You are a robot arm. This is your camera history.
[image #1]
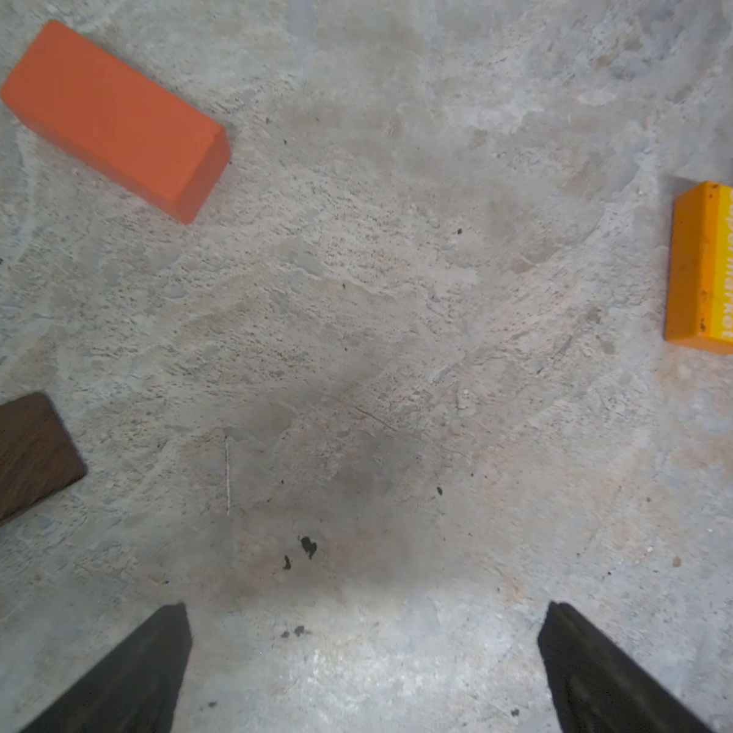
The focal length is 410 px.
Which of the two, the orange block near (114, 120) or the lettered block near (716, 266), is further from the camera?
lettered block
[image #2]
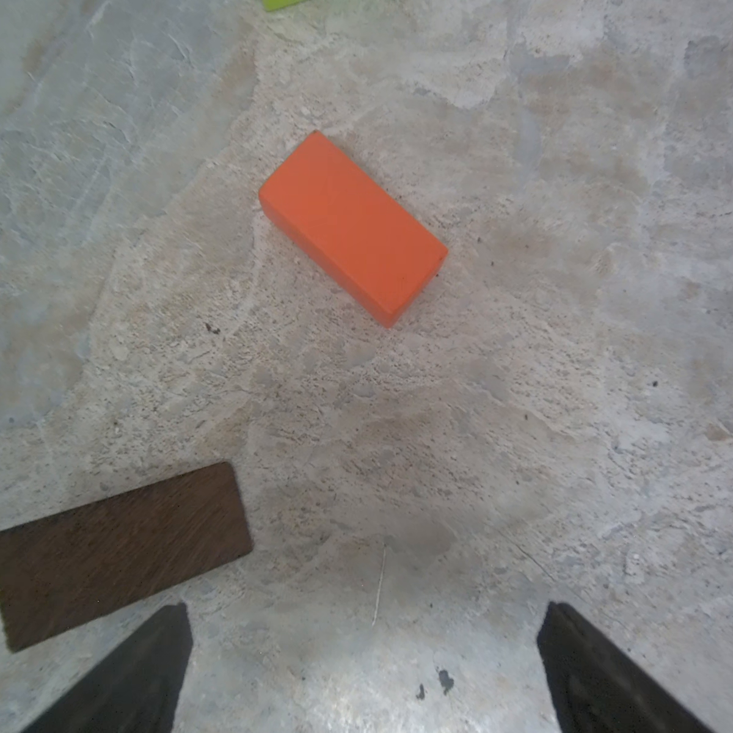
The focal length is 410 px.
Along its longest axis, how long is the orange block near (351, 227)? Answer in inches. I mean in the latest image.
2.4
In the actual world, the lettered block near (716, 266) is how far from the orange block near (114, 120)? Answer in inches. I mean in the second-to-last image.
8.4
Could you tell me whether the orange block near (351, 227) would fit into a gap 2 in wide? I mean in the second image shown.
yes
